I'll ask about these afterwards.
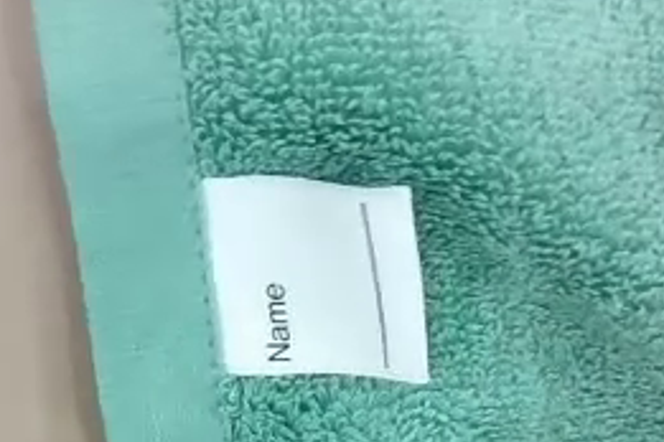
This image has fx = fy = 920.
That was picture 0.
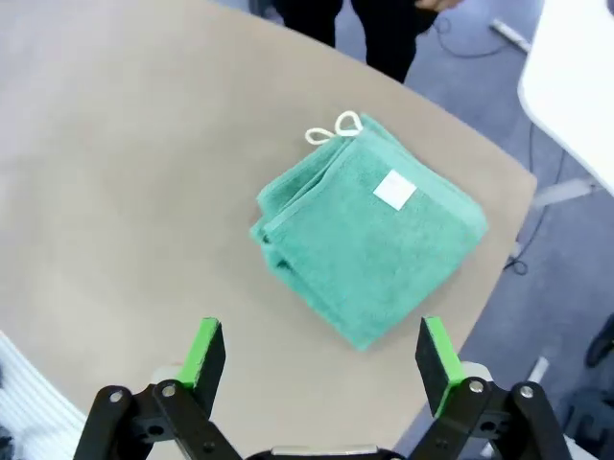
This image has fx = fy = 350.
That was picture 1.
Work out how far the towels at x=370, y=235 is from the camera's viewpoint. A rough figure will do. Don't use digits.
thirty-four centimetres
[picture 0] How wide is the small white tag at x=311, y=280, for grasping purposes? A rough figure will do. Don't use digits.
three centimetres
